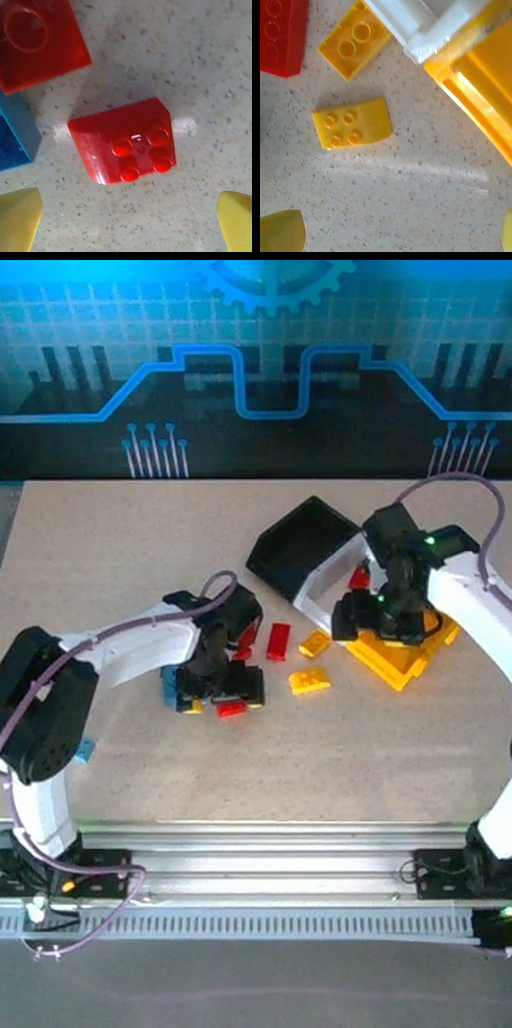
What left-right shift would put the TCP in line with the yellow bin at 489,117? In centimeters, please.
right: 5.3
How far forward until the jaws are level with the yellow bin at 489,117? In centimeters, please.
8.2
